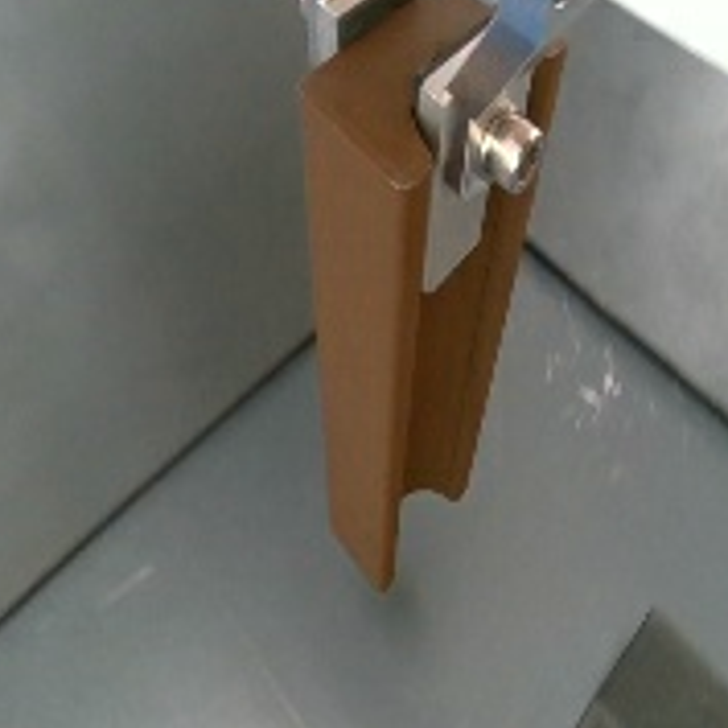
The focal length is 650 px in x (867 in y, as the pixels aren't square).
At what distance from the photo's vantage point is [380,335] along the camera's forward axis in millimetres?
144

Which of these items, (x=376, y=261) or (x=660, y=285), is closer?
(x=376, y=261)

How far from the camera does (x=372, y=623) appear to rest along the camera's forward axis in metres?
0.311

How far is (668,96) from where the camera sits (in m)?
0.374

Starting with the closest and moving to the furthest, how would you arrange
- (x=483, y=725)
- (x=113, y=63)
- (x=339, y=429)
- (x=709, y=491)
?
(x=339, y=429) → (x=483, y=725) → (x=113, y=63) → (x=709, y=491)

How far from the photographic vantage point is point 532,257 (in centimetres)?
42.0

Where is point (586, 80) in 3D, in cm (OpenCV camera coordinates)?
(13.8, -13.3, 39.7)

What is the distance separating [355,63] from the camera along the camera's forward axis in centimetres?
12.7

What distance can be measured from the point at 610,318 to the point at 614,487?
86mm

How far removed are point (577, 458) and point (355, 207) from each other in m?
0.263

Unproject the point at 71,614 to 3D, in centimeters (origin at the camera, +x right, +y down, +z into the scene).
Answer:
(-14.1, 9.1, 30.9)

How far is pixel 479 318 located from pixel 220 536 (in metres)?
0.196

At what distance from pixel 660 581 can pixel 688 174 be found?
0.570 ft

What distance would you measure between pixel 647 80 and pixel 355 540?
0.935 ft

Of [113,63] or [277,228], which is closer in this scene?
[113,63]

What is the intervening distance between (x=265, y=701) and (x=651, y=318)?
0.868 ft

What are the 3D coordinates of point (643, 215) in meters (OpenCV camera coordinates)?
(0.165, -0.066, 0.379)

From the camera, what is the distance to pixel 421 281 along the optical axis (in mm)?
133

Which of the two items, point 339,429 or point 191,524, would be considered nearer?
point 339,429

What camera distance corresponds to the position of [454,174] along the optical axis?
0.384 ft

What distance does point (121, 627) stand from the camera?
0.307 m

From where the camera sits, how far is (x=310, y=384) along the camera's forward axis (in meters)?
0.372

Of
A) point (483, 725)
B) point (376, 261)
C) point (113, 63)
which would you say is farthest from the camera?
point (113, 63)
